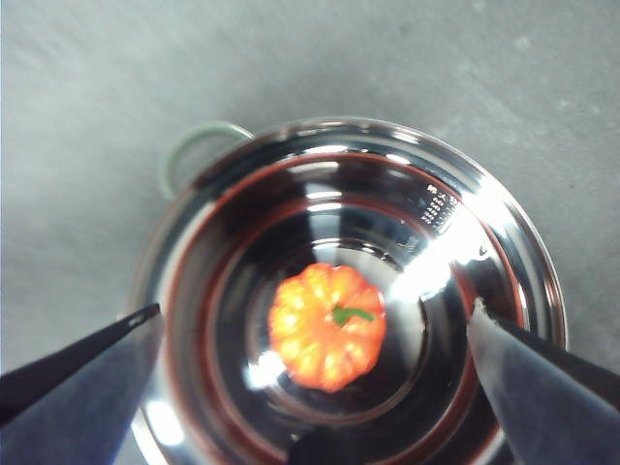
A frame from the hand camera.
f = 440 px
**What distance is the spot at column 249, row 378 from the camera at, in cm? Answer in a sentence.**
Seen from the camera, the spot at column 249, row 378 lies at a depth of 31.1 cm.

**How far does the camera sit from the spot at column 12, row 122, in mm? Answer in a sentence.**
From the lens, the spot at column 12, row 122 is about 434 mm away.

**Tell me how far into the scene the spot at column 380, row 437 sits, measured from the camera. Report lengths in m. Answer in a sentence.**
From the lens, the spot at column 380, row 437 is about 0.298 m away.

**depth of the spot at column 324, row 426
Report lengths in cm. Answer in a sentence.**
From the viewpoint of this photo, the spot at column 324, row 426 is 30.7 cm away.

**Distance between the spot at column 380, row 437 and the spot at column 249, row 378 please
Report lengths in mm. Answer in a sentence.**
The spot at column 380, row 437 and the spot at column 249, row 378 are 98 mm apart.

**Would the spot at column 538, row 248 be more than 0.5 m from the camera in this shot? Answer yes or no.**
no

